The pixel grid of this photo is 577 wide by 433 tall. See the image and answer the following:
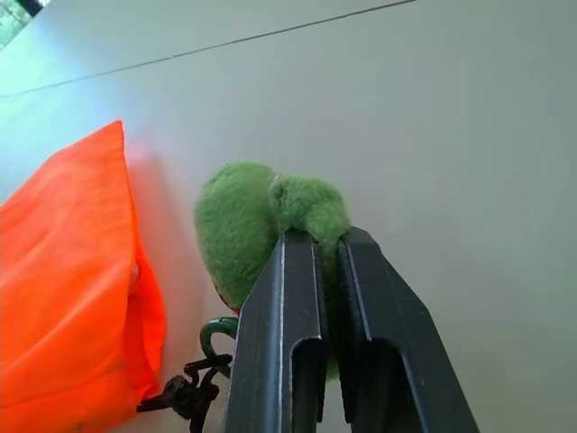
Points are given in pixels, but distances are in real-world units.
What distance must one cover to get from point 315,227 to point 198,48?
283 millimetres

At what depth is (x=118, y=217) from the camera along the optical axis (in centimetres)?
19.2

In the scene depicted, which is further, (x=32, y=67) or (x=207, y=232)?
(x=32, y=67)

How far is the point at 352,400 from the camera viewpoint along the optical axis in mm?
66

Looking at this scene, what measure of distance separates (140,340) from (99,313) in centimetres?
2.4

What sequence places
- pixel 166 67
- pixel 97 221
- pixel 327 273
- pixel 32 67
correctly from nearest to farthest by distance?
1. pixel 327 273
2. pixel 97 221
3. pixel 166 67
4. pixel 32 67

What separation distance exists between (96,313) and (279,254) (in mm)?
105

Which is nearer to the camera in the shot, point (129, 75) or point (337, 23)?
point (337, 23)

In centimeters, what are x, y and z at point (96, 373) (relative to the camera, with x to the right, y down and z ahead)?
(-7.3, 6.1, 13.7)

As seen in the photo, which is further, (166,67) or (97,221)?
(166,67)

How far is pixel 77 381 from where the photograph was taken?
13.5 cm

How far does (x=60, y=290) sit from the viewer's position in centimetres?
16.4

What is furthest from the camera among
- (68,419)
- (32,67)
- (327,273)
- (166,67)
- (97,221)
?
(32,67)

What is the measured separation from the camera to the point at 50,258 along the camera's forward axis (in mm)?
182

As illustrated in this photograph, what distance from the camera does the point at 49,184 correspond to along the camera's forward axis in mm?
238

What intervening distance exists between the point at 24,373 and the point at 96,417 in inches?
1.23

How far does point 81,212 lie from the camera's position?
0.202 m

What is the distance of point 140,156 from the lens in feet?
0.852

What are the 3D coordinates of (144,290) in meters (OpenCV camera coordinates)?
(-0.067, 0.035, 0.170)

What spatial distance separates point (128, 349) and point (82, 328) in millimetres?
23

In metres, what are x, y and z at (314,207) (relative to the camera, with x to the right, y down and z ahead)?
(0.007, -0.002, 0.087)

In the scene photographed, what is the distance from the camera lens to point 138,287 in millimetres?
168
